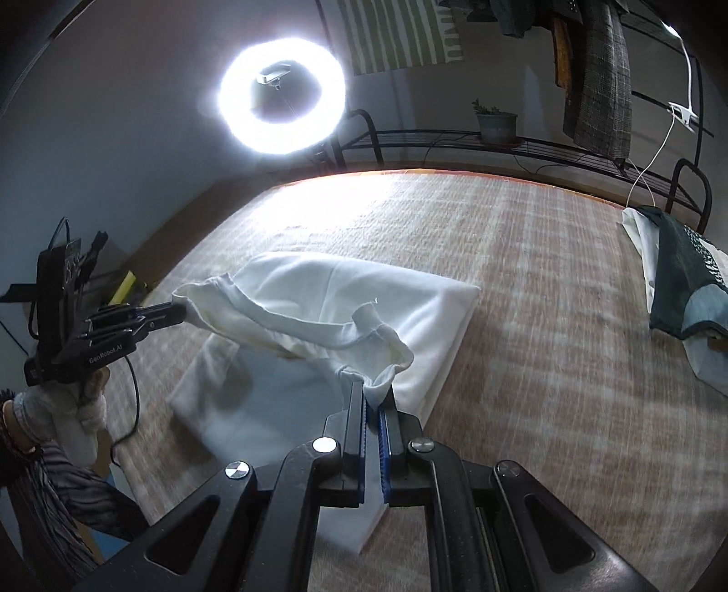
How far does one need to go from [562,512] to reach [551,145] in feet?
3.822

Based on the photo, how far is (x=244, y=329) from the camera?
0.221 meters

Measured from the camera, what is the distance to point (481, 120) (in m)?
0.718

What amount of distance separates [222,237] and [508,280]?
497mm

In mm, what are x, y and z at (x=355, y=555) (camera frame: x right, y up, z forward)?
(-6, -141, 121)

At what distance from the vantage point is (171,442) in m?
0.202

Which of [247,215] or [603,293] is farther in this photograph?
[247,215]

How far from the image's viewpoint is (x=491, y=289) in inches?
9.19

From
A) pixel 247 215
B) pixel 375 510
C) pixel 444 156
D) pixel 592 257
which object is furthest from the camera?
pixel 444 156

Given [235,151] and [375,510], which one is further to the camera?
[235,151]

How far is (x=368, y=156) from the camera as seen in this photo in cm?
137.7

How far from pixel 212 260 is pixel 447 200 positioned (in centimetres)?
39.3

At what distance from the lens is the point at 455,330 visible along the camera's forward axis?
0.625ft

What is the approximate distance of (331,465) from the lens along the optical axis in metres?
0.073

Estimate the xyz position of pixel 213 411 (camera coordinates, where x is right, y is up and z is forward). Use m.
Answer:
(-0.131, -0.082, 0.207)

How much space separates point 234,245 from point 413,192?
1.030 feet

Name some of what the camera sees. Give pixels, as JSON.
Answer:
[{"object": "garment", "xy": [328, 292]}]

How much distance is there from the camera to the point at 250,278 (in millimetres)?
287
